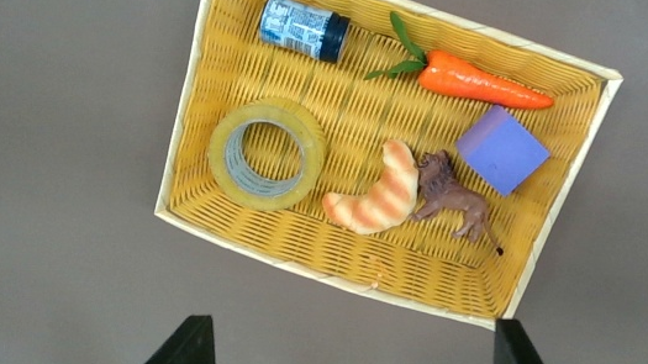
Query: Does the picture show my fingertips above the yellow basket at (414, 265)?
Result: no
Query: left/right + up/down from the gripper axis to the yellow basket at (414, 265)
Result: 4.0 cm right / 10.6 cm down
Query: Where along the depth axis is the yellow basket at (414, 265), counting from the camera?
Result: 53.5 cm
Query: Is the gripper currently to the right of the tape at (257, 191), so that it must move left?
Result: yes
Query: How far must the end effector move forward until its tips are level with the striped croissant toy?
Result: 33.9 cm
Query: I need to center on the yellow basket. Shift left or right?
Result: right
